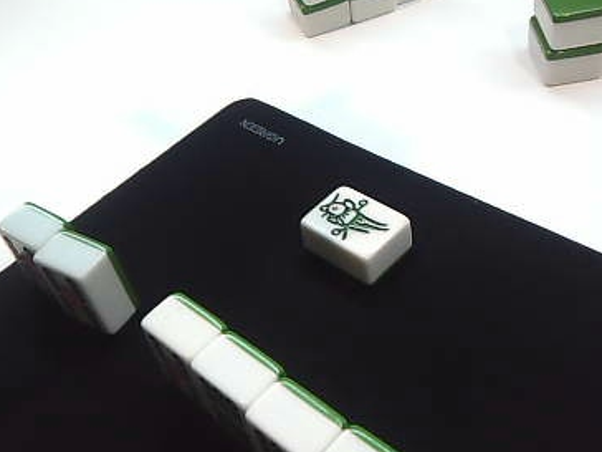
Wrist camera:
Work out how far the mahjong tile at (359, 229) is from the point at (492, 274).
A: 64mm
B: 34mm
A
How far is the mahjong tile at (359, 229) from me, looking through this camera?
A: 351mm
B: 40mm
C: 83mm
D: 170mm
A
Depth of the point at (50, 393) from the viewer?
A: 339mm
B: 846mm
C: 536mm
A
distance from the point at (568, 201) to the point at (139, 366)?
A: 223mm
B: 493mm
C: 331mm
D: 150mm
A
In this picture, how far from the camera is the point at (214, 38)?
A: 547mm
B: 841mm
A
Of the point at (530, 144) and the point at (492, 274), is the latter farther from the camera?
A: No
B: Yes
A
Can you estimate how far the point at (530, 144) is from the point at (214, 38)?
A: 247mm
B: 117mm
A
